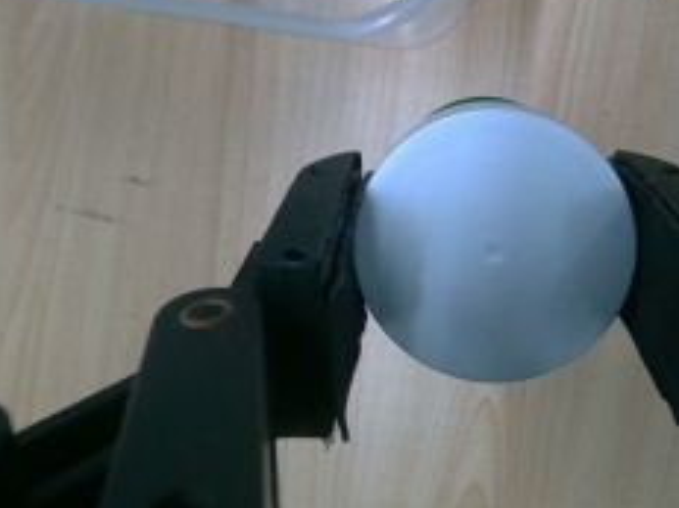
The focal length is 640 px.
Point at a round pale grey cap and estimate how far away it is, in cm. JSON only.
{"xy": [495, 230], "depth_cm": 8.8}
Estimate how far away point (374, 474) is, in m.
0.284
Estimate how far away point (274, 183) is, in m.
0.279
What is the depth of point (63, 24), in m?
0.287
